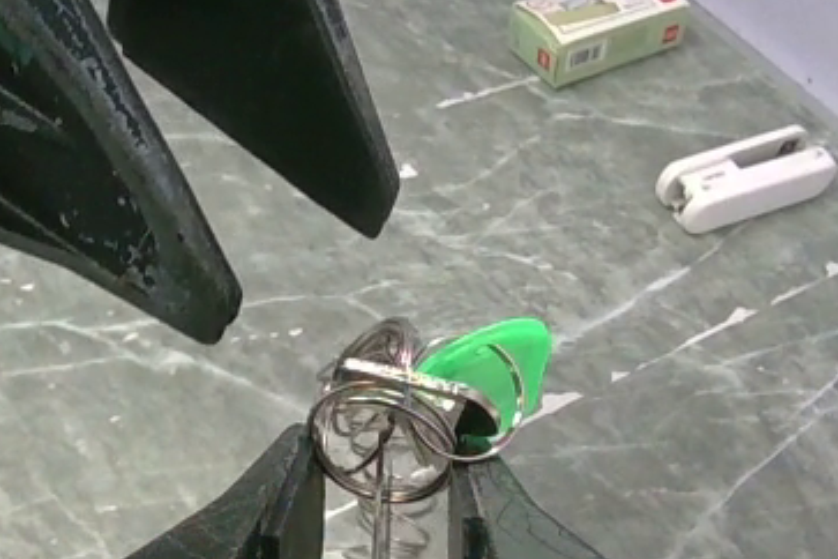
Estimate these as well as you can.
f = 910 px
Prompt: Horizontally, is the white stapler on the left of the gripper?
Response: No.

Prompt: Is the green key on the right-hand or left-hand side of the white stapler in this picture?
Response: Left.

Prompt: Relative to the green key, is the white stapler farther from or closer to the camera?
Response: Farther.

